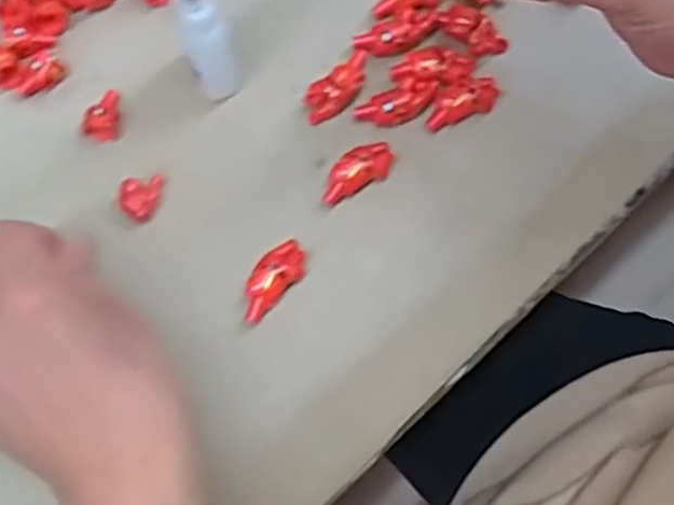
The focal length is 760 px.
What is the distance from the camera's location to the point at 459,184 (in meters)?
0.37

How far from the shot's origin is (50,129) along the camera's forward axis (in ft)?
1.24

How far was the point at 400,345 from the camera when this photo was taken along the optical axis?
0.36 m

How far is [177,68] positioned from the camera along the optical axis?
381 mm

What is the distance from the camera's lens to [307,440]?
34.6cm

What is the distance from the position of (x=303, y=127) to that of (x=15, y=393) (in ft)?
0.59

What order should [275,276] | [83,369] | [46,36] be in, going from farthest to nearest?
[46,36] > [275,276] > [83,369]

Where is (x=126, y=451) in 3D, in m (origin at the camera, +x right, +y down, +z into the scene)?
(-0.076, 0.071, 0.280)

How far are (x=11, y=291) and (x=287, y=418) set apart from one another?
0.434 ft

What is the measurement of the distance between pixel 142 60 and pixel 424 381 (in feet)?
0.70

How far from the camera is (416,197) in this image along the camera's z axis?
37.1 cm

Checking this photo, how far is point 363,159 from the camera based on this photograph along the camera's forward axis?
35.9 centimetres

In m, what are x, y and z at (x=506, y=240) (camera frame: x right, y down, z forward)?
(0.078, -0.006, 0.355)

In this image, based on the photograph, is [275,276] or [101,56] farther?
[101,56]

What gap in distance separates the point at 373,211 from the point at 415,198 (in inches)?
0.84

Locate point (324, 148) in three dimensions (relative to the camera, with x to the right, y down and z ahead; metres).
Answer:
(-0.007, -0.052, 0.374)

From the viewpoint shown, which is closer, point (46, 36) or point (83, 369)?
point (83, 369)

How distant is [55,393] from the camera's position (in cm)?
28.1

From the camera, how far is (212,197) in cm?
37.1

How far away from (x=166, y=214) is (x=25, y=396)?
0.376 ft

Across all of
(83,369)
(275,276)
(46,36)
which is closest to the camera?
(83,369)

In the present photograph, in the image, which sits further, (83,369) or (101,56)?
(101,56)

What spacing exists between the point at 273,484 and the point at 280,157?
0.15 metres
